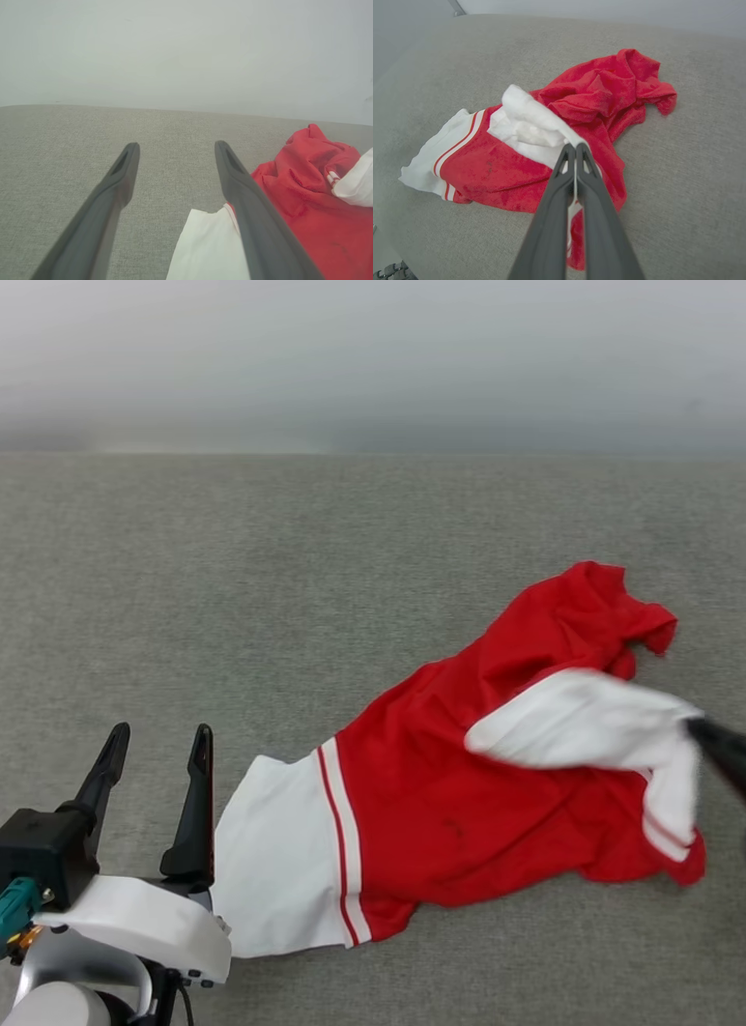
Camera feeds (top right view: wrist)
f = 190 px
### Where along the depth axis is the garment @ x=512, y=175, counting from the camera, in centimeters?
19.8 cm

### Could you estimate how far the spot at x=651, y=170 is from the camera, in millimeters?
192 mm

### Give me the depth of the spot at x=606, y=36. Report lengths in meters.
0.326 m

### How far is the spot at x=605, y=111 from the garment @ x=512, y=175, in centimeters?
11.5 cm

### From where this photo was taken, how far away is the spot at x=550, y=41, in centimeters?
35.3 cm

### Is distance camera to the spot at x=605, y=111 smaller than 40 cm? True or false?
true

